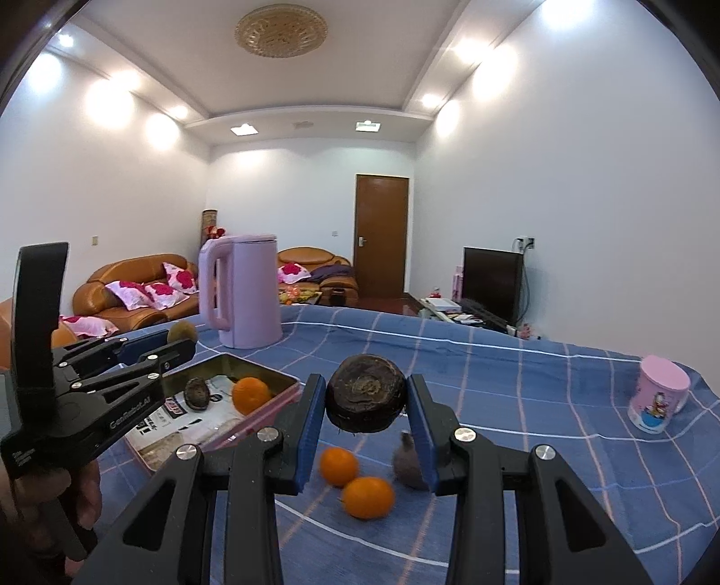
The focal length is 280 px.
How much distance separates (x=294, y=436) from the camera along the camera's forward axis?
0.245 ft

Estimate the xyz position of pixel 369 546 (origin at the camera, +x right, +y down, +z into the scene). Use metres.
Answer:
(0.005, 0.169, 0.144)

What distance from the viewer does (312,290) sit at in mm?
3083

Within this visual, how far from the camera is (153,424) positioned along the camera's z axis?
0.765 feet

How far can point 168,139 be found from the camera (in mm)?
2514

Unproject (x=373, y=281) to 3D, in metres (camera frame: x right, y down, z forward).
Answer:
(0.170, -0.460, 4.504)

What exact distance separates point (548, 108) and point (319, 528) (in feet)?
6.520

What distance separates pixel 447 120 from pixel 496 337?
324.9 cm

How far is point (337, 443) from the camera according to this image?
10.33 inches

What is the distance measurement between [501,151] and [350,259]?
3002mm

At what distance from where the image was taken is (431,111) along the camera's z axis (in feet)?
9.513

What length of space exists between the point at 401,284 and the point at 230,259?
423.1cm

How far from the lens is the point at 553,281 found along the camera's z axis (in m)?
1.277

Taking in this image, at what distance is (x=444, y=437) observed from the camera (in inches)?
2.87

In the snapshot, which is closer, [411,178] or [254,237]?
[254,237]

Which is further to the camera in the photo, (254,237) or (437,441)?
(254,237)

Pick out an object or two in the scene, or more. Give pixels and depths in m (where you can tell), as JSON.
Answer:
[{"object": "wooden door", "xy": [382, 234], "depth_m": 4.358}, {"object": "pink kettle", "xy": [240, 292], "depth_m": 0.469}, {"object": "pink cartoon cup", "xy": [657, 393]}, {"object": "dark television", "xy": [490, 281], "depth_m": 1.744}, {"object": "dark brown fruit", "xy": [196, 393], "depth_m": 0.282}, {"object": "purple-grey fruit", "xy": [407, 463], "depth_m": 0.199}]

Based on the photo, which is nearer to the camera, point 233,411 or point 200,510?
point 200,510
